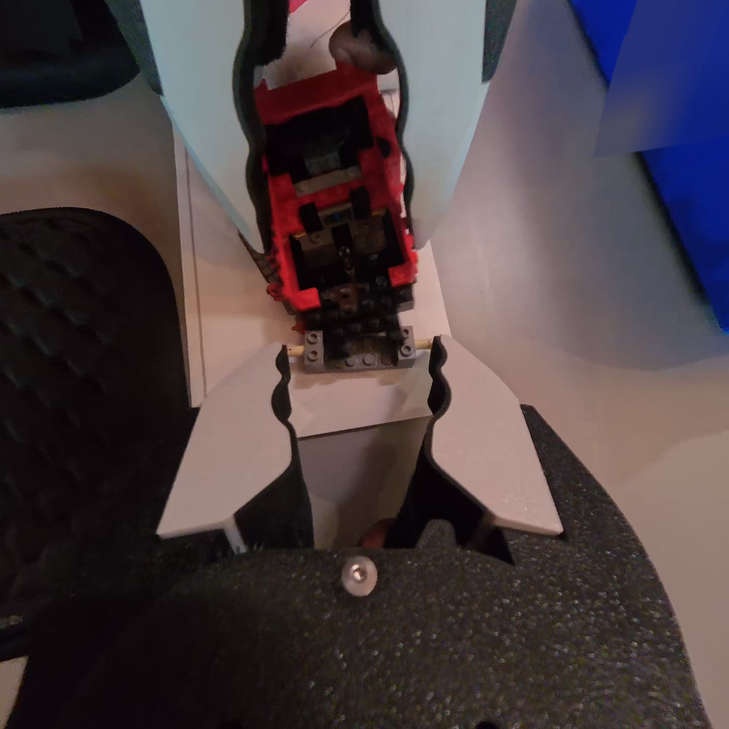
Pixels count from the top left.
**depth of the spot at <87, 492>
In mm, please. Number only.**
118

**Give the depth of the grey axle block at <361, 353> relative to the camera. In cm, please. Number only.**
14.5

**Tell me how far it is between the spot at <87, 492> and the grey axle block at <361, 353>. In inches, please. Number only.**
4.8

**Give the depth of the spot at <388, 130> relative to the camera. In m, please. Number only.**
0.135

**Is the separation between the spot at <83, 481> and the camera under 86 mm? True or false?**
False.

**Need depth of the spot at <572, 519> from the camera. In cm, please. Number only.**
6.1

